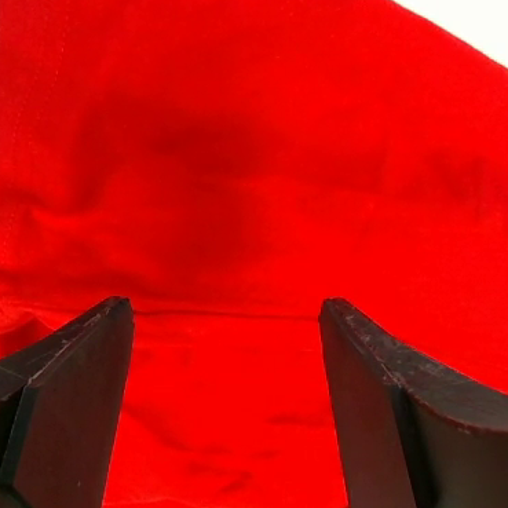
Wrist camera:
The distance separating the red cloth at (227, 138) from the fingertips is 65 mm.
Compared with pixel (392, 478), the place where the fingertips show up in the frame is higher.
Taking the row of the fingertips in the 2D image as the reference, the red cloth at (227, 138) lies above it.
